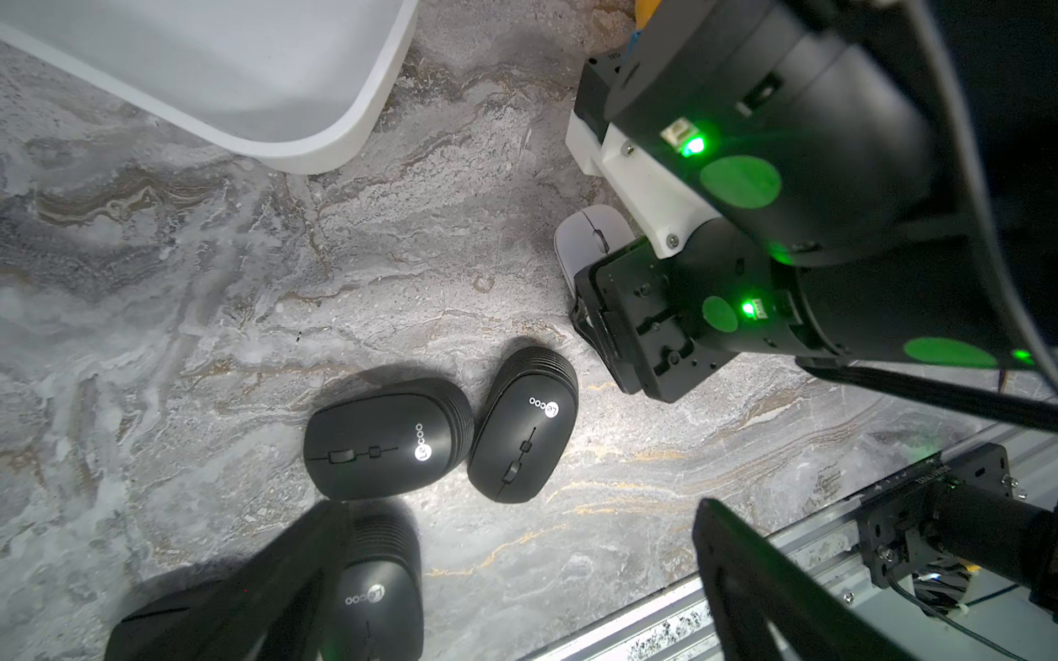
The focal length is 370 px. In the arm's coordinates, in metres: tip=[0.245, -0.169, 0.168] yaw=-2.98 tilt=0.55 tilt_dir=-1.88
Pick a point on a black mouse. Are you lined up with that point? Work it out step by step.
Black mouse: at (530, 405)
Spot straight below the gripper: (464, 408)
Error right in the image ≈ 0.040 m
Error up in the image ≈ 0.002 m
Image right, in the arm's axes = (cos(yaw), sin(yaw)) = (cos(-2.98), sin(-2.98)) = (-0.987, -0.161)
Image up, in the arm's axes = (-sin(yaw), cos(yaw)) = (0.161, -0.987)
Move = error right · image right + error up · image up = 0.040 · (-0.987, -0.161) + 0.002 · (0.161, -0.987) = (-0.039, -0.008) m
New position = tip + move = (0.245, -0.169) + (-0.039, -0.008) = (0.206, -0.177) m
Length of the move = √((-0.039)² + (-0.008)²) = 0.040 m
Lined up (within 0.02 m)? 0.040 ≥ 0.02, so no
